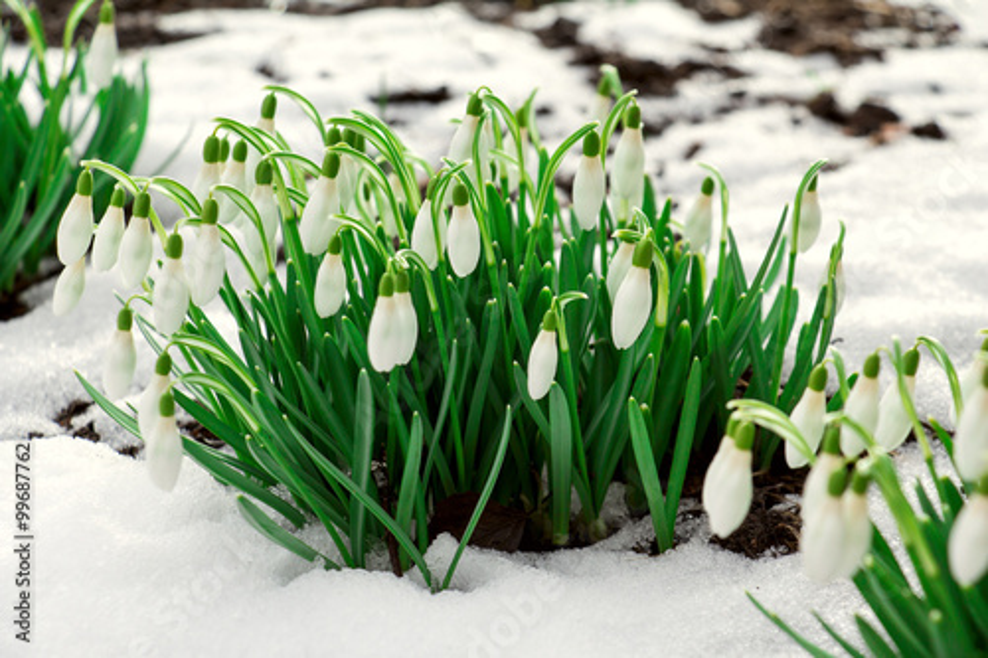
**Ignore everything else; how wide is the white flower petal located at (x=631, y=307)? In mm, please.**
10mm

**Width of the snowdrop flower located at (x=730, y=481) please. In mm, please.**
11mm

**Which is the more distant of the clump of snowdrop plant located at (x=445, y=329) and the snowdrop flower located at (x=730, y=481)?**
the clump of snowdrop plant

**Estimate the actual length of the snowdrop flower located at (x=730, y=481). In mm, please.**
26mm

